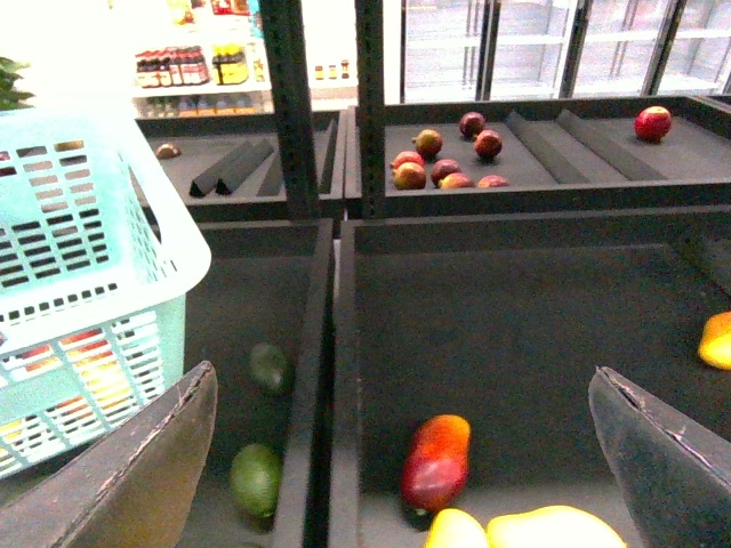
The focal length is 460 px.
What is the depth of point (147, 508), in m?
0.074
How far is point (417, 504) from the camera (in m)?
0.466
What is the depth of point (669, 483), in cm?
7.7
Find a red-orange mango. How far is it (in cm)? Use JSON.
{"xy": [435, 461], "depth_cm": 48.3}
